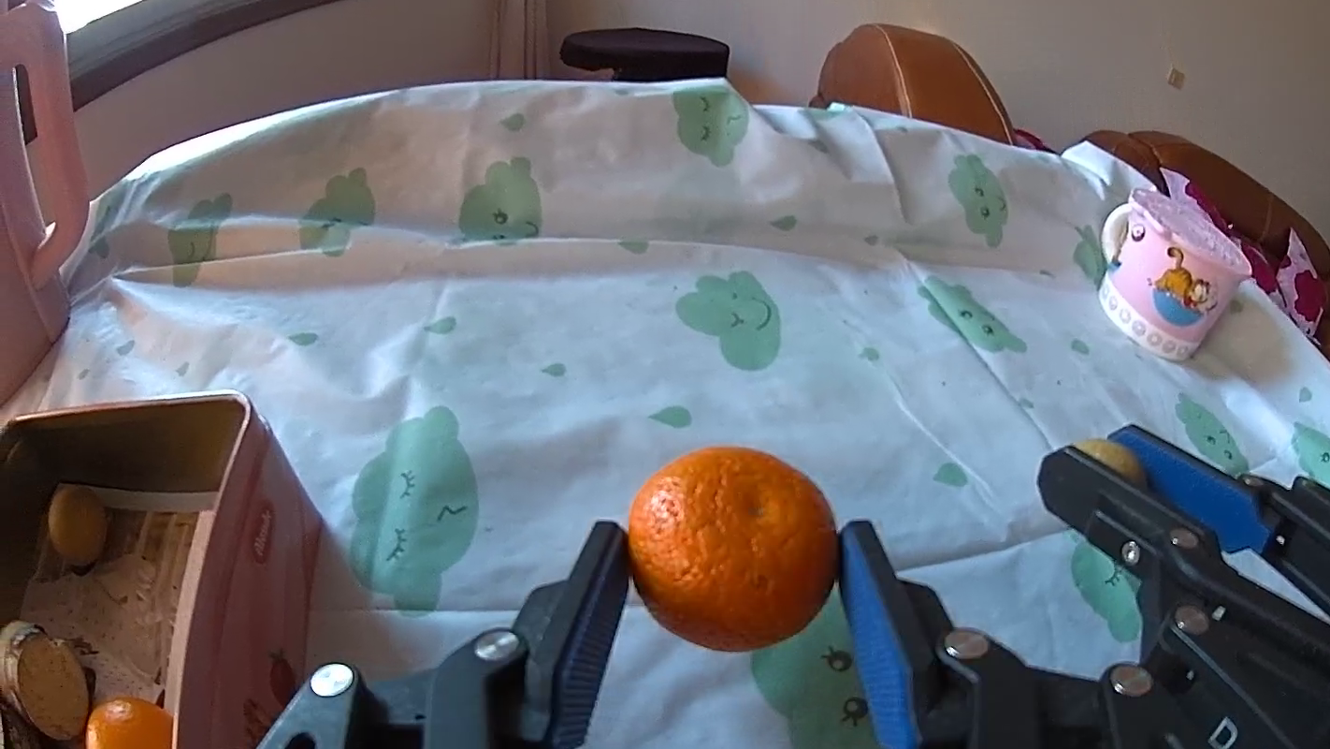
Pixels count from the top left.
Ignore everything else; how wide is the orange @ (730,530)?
4.2 cm
